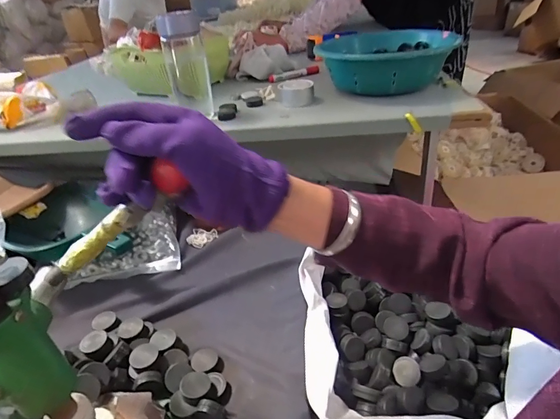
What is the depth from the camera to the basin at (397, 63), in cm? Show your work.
Edge pixels: (313, 51), (462, 41)
Physical size across the view ≈ 28.6 cm
Size in the image = √((462 - 313)² + (51 - 41)²) = 149 px
Focal length ≈ 370 px
Distance from the camera = focal length × physical size / size in the image = 370 × 28.6 / 149 = 71.0 cm
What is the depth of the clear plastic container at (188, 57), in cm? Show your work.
Edge pixels: (185, 10), (207, 117)
Physical size across the view ≈ 18.8 cm
Size in the image = √((207 - 185)² + (117 - 10)²) = 109 px
Distance from the camera = focal length × physical size / size in the image = 370 × 18.8 / 109 = 63.8 cm
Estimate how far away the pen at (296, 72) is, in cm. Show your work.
Edge pixels: (267, 80), (319, 68)
Physical size across the view ≈ 12.6 cm
Size in the image = √((319 - 267)² + (80 - 68)²) = 53 px
Distance from the camera = focal length × physical size / size in the image = 370 × 12.6 / 53 = 88.0 cm
